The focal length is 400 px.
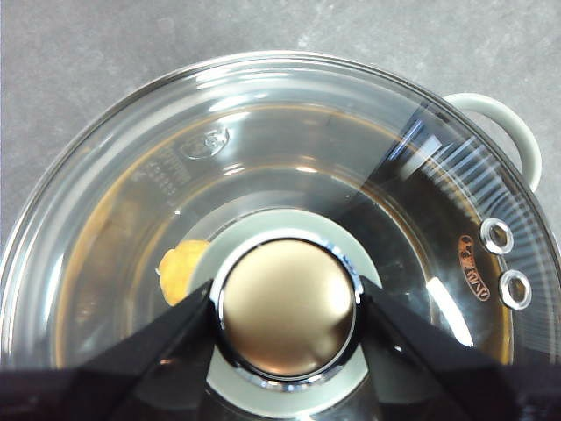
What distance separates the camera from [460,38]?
0.37m

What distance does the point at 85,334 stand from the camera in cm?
18.3

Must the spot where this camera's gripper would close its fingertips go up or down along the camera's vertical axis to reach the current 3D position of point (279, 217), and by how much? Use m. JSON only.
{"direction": "up", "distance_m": 0.025}

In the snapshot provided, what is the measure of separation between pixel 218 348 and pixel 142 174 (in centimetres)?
10.7

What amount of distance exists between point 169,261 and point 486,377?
0.537ft

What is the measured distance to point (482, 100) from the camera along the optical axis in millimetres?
227

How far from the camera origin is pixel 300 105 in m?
0.20

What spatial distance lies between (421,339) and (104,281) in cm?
15.6

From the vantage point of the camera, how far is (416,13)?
14.59 inches

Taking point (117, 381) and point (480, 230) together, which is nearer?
point (117, 381)

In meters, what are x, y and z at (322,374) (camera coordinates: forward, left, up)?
(0.114, -0.010, -0.047)

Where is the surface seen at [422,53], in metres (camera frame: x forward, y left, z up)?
(0.362, -0.122, 0.143)

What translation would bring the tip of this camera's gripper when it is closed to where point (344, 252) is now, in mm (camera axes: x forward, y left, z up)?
(7, -20, 12)

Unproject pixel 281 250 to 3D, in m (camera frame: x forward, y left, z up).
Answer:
(0.119, 0.002, -0.012)

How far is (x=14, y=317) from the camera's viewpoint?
0.17m

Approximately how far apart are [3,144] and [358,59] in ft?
1.03

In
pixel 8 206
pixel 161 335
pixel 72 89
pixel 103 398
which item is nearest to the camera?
pixel 103 398

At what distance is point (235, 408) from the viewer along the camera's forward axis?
0.437ft

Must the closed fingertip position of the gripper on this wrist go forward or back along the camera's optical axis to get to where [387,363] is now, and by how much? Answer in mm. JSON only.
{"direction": "back", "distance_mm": 20}

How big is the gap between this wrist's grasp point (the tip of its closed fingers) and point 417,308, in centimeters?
8.8

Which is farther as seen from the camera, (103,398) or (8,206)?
(8,206)

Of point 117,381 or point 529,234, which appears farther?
point 529,234

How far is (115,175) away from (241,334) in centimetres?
11.2

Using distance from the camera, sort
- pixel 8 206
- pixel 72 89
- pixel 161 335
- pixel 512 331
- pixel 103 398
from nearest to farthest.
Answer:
1. pixel 103 398
2. pixel 161 335
3. pixel 512 331
4. pixel 8 206
5. pixel 72 89

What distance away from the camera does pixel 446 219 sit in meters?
0.19

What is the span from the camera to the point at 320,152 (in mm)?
205

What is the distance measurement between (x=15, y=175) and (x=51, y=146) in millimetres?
37
